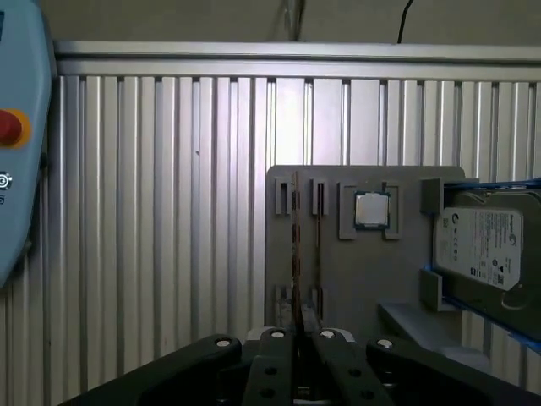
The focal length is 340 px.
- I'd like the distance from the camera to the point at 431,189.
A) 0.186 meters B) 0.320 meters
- B
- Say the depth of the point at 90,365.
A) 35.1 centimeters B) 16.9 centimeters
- A
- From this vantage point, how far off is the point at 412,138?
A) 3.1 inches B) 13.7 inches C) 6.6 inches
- B
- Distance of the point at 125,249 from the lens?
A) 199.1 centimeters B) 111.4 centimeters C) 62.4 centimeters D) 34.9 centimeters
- D
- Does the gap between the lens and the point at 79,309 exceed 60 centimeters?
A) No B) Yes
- A
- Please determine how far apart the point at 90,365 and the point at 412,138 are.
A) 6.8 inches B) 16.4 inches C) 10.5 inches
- B
